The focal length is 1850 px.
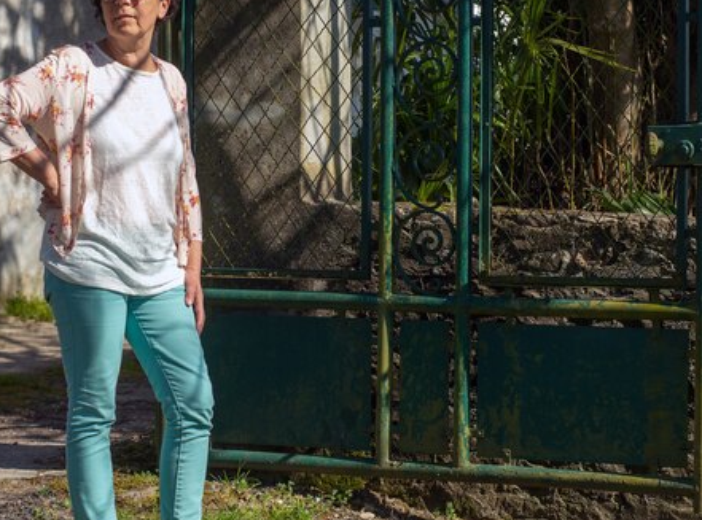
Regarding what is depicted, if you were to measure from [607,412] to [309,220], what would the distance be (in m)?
1.20

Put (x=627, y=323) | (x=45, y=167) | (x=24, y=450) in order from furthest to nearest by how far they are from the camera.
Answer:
(x=24, y=450) → (x=627, y=323) → (x=45, y=167)

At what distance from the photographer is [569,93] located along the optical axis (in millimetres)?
6597

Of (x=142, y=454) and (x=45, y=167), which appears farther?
(x=142, y=454)

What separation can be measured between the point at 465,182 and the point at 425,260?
317mm

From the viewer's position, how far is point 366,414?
20.1 feet

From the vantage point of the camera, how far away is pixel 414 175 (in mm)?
6286

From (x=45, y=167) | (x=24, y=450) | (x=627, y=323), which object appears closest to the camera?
(x=45, y=167)

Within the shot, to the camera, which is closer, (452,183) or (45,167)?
(45,167)

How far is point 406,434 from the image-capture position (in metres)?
6.12

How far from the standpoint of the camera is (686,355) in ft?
19.0

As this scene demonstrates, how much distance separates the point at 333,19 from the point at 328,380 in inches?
48.4

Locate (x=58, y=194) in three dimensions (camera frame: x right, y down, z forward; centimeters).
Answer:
(-77, -17, 484)

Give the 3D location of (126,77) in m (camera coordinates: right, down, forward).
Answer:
(-0.60, -0.49, 4.91)

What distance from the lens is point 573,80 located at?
21.3 ft

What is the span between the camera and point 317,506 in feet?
20.1

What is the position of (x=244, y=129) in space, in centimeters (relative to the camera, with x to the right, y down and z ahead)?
(-37, -45, 634)

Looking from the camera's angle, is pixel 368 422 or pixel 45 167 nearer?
pixel 45 167

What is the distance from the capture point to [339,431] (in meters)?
6.16

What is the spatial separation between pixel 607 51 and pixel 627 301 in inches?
44.9

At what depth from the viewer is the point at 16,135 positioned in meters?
4.79

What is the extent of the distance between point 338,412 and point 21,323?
5117 mm

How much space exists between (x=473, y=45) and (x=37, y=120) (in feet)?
5.77
